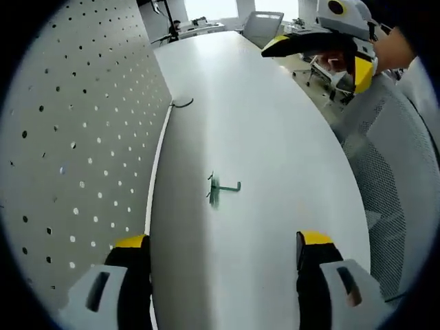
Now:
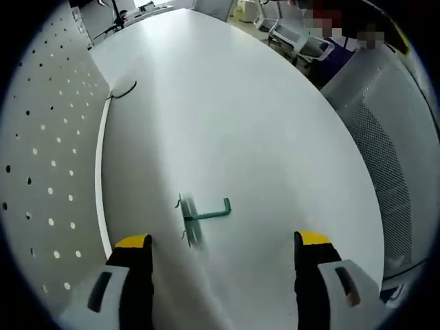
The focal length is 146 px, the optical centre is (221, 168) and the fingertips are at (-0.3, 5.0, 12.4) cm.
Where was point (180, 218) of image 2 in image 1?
[209, 185]
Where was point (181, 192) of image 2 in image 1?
[214, 171]
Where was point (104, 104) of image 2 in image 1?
[167, 110]
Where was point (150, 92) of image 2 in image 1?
[203, 105]
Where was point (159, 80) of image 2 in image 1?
[210, 95]
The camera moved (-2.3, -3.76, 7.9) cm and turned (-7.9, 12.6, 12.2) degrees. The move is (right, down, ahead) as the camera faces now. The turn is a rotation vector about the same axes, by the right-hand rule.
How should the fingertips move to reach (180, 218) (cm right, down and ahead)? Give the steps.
Same point in image 1: (209, 185)
Lens distortion: small
With the camera's turn undone = (209, 185) rotated by (7.9, -12.6, -12.2) degrees = (178, 171)
Shift in y = 171 − 218 = -47 px
Pixels from centre = 171 − 168 = 3 px
Depth = (focal length × move down − pixels from centre × move ahead) / shift = (146 × (-3.76) − 3 × 7.9) / (-47) = (-548.96 − 23.7) / (-47) = -572.66 / (-47) = 12.2 cm
Right of the camera ≈ -3.7 cm
Down from the camera ≈ 4.6 cm
Offset = (right, down, depth) − fingertips = (-3.7, 4.6, 12.2) − (-0.3, 5.0, 12.4) = (-3.4, -0.4, -0.2) cm
Between the fingers? maybe
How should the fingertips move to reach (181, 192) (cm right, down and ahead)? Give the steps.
Same point in image 1: (214, 171)
Lens distortion: small
With the camera's turn undone = (214, 171) rotated by (7.9, -12.6, -12.2) degrees = (180, 156)
Shift in y = 156 − 192 = -36 px
Pixels from centre = 156 − 168 = -12 px
Depth = (focal length × move down − pixels from centre × move ahead) / shift = (146 × (-3.76) − (-12) × 7.9) / (-36) = (-548.96 − (-94.8)) / (-36) = -454.16 / (-36) = 12.6 cm
Right of the camera ≈ -3.7 cm
Down from the camera ≈ 2.2 cm
Offset = (right, down, depth) − fingertips = (-3.7, 2.2, 12.6) − (-0.3, 5.0, 12.4) = (-3.4, -2.8, 0.2) cm
Between the fingers? no
